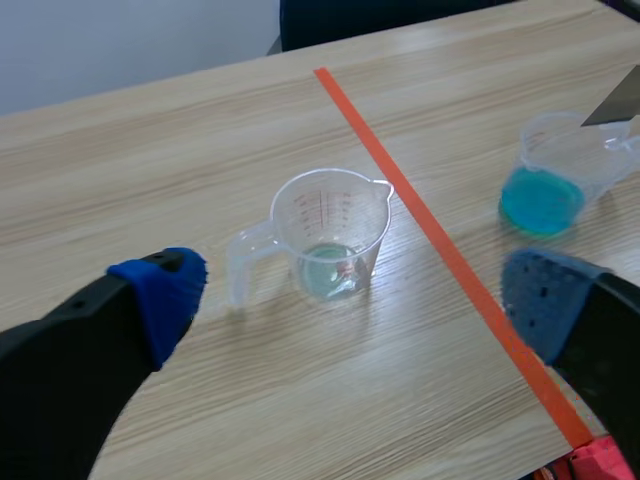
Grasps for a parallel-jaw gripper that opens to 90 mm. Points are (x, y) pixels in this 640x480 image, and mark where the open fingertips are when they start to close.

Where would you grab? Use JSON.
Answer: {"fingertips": [[299, 296], [319, 251]]}

